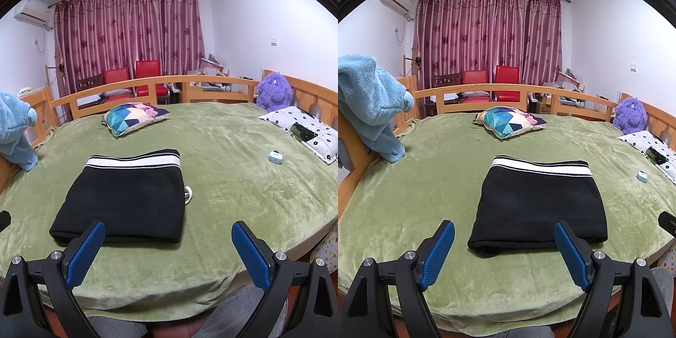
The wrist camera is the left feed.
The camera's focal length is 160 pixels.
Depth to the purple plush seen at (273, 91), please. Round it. About 102 centimeters.
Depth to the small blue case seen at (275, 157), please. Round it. About 54 centimeters.
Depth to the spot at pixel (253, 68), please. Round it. About 143 centimeters.
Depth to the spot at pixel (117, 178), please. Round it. About 42 centimeters.
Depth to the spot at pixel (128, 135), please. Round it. About 80 centimeters.
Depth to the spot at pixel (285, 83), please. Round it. About 94 centimeters.
